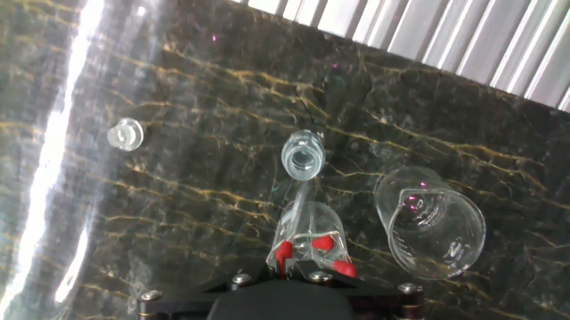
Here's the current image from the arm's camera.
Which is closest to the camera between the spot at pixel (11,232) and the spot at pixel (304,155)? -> The spot at pixel (304,155), it seems.
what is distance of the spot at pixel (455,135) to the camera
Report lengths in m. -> It's about 0.442 metres away.
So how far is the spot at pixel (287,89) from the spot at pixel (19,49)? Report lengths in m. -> Around 0.308 metres, point to point.
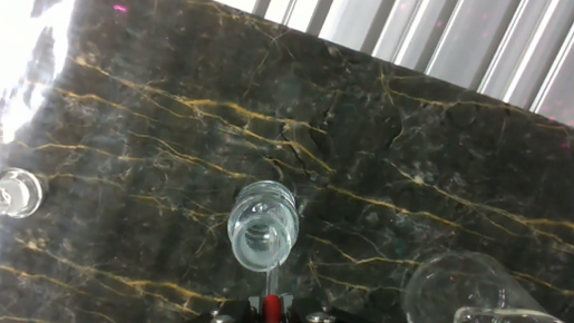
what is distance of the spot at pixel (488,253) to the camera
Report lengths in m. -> It's about 0.366 metres away.
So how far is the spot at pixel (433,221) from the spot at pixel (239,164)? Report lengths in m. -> Around 0.146 metres, point to point.
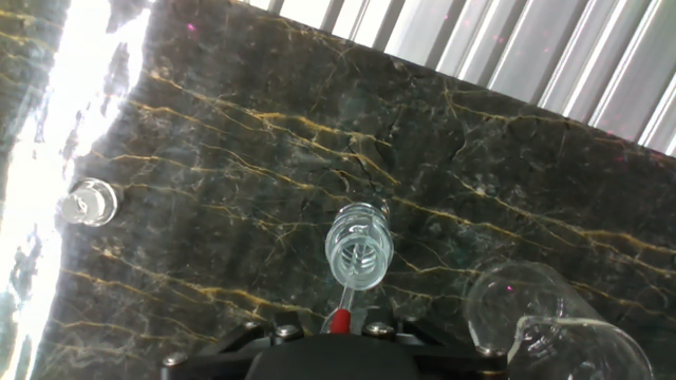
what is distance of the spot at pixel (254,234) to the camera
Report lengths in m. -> It's about 0.367 metres away.
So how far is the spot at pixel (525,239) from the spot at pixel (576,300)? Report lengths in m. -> Around 0.059 metres, point to point.
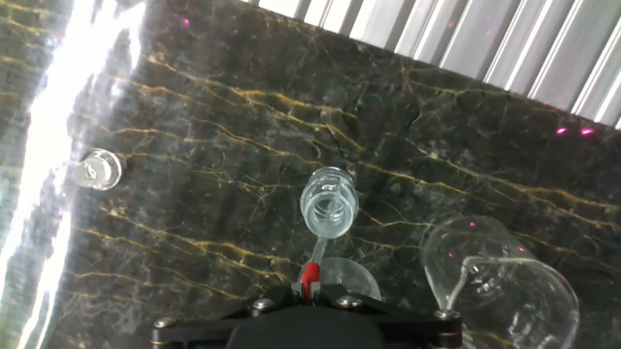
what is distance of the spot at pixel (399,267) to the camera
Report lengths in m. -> It's about 0.394 metres away.
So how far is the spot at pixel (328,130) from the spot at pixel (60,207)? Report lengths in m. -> Around 0.257 metres, point to point.
